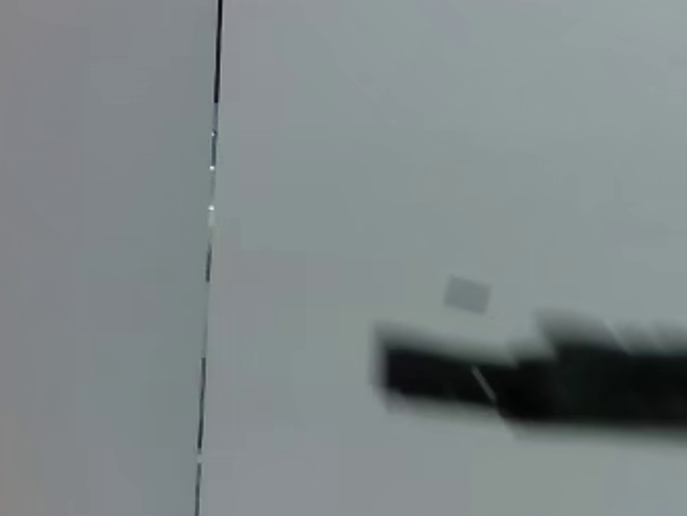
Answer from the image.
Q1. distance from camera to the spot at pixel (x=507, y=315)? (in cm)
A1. 85.6

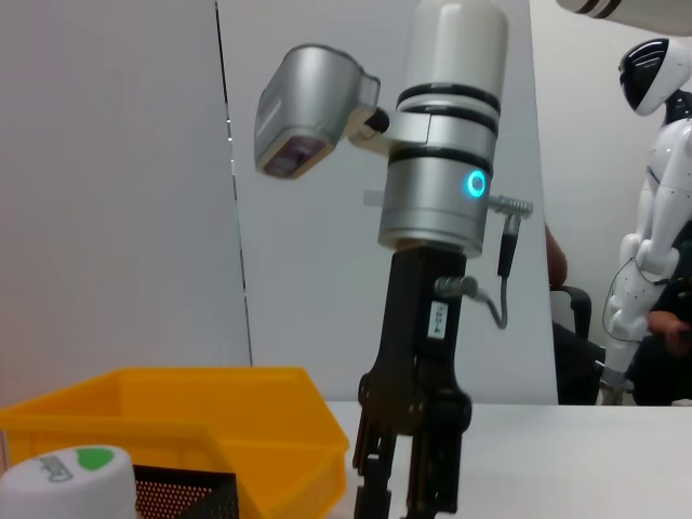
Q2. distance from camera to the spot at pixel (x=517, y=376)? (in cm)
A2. 81.9

